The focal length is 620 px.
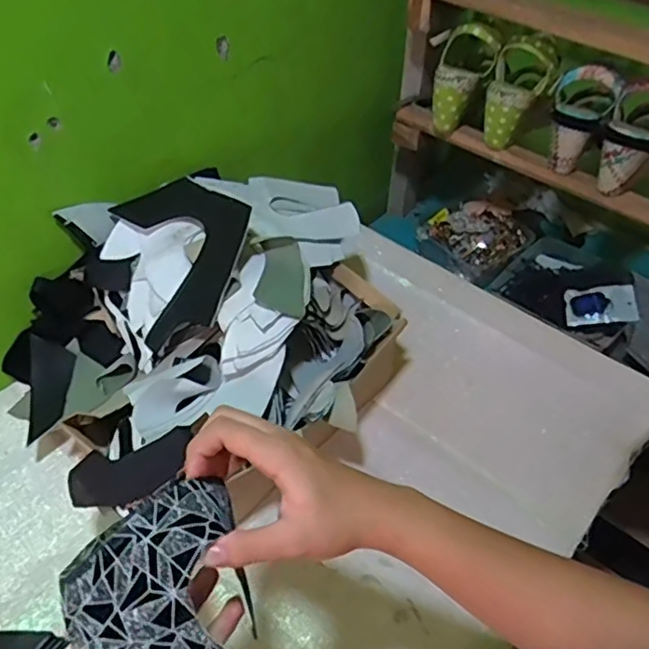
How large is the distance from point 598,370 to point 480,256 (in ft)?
1.129

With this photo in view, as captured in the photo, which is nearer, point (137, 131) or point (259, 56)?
point (137, 131)

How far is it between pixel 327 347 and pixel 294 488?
405 millimetres

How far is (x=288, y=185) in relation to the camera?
0.824 metres

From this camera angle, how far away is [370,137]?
3.611ft

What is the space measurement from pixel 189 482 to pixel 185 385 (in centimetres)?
25.8

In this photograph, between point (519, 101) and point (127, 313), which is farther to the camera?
point (519, 101)

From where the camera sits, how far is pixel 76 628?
0.314m

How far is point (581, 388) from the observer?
748mm

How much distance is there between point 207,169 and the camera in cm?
84.0

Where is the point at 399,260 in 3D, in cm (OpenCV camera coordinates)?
(10.7, -9.2, 89.3)

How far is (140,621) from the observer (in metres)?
0.321

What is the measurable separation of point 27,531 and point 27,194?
342 millimetres

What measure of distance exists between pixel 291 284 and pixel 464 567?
364 millimetres

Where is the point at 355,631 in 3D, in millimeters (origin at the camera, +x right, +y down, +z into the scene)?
(29, 285, 570)

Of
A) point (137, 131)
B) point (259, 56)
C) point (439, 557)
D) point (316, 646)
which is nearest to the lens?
point (439, 557)

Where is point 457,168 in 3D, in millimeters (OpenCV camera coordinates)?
(298, -350, 1409)

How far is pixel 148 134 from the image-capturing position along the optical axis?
2.413ft

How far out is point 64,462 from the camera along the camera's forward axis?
669 millimetres

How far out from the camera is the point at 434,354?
78.8cm

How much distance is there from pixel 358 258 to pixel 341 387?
12.82 inches

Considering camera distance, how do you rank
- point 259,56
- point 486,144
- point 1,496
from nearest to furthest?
point 1,496, point 259,56, point 486,144

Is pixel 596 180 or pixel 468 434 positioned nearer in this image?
pixel 468 434
